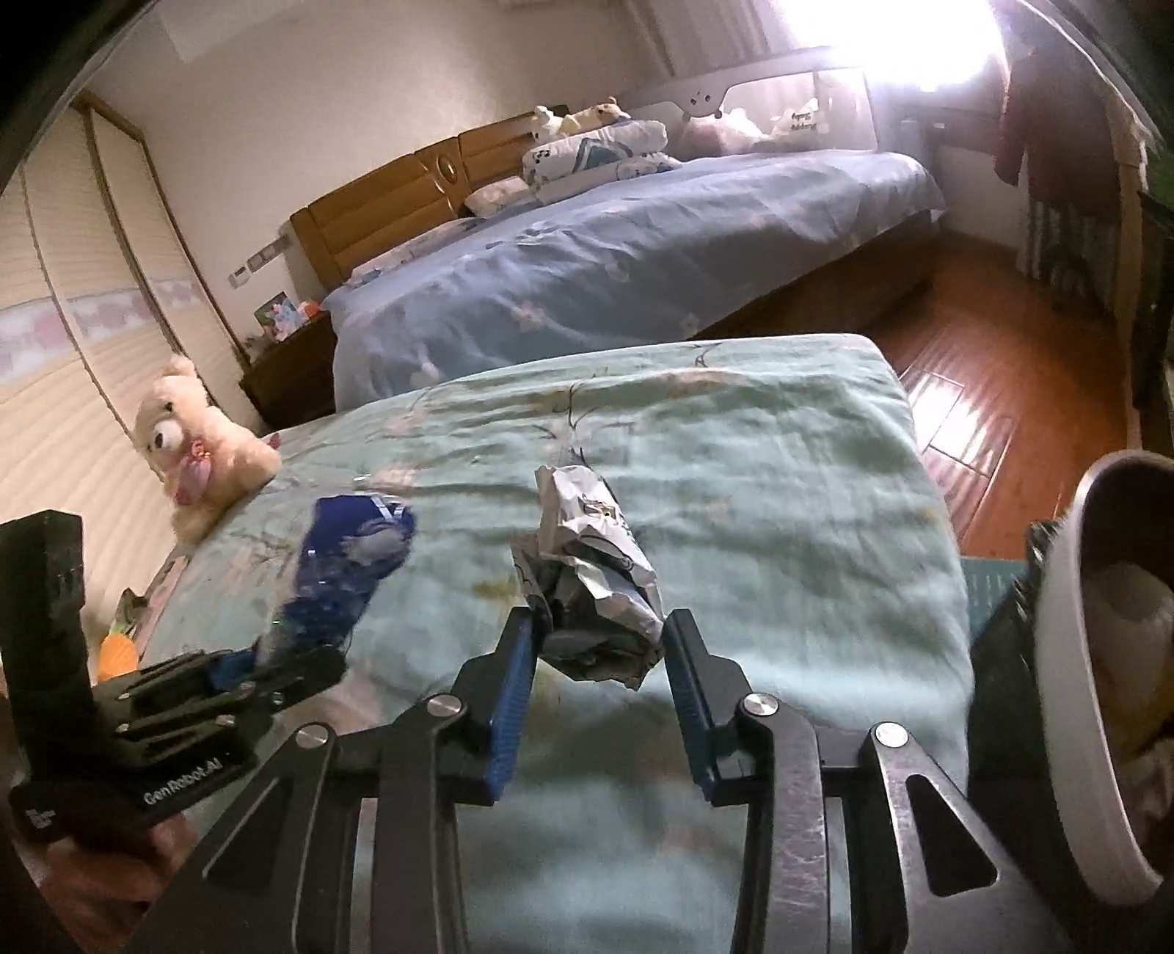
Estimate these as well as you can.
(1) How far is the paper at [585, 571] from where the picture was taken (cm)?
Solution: 11.4 cm or so.
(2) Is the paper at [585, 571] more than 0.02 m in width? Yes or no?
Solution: yes
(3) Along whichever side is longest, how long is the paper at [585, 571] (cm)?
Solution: 6.5 cm end to end.
